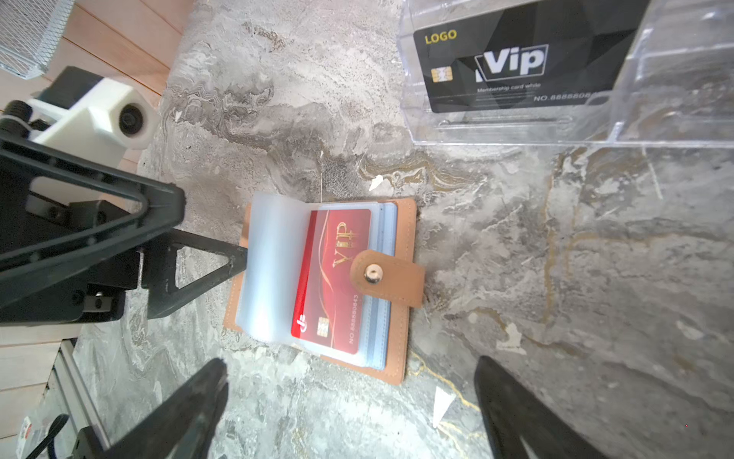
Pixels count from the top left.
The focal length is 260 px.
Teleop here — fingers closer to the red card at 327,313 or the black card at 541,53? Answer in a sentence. Among the red card at 327,313 and the black card at 541,53, the end effector's fingertips are closer to the red card.
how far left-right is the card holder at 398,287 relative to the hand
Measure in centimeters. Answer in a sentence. To line the gripper up with the card holder at 398,287, it needs to move 2cm to the right.
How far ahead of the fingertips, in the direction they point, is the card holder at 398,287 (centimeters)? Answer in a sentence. In the pointing direction, the distance still to close between the jaws and the card holder at 398,287 is 5cm.
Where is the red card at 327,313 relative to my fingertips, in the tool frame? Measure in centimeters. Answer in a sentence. The TCP reaches the red card at 327,313 after a tool-frame translation of 2cm to the left, 4cm down and 7cm forward.
